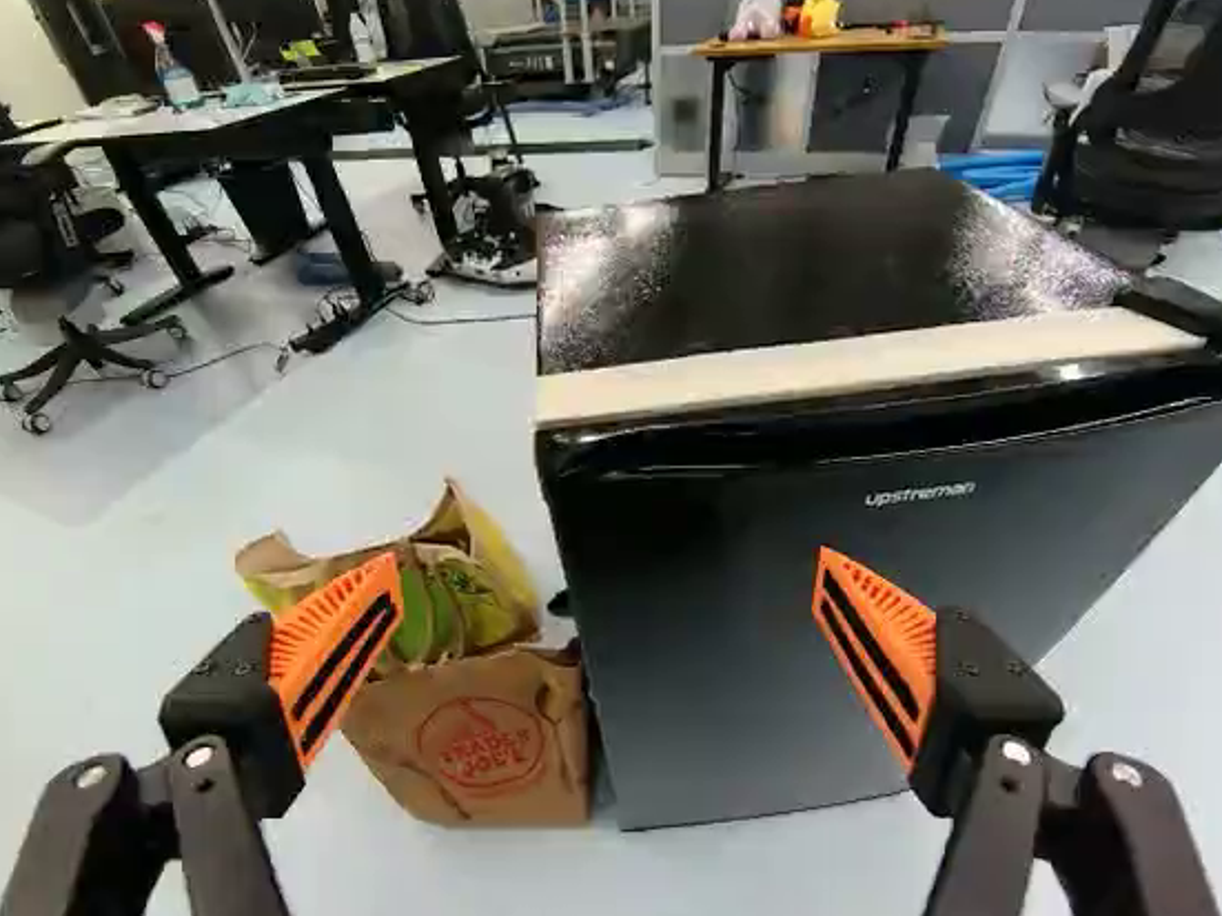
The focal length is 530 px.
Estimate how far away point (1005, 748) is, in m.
0.10
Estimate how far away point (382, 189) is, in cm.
358.2
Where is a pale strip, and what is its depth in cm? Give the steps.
Position in the image: (923, 355)
Endpoints: (537, 403), (1171, 326)
Size in the image = sqrt((1171 - 537)^2 + (403 - 326)^2) = 639 px
Actual size ≈ 41.2 cm
Depth = focal length * actual size / size in the image = 530 * 41.2 / 639 = 34.2 cm
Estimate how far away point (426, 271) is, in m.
2.44
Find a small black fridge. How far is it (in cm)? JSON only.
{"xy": [879, 371], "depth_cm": 32.4}
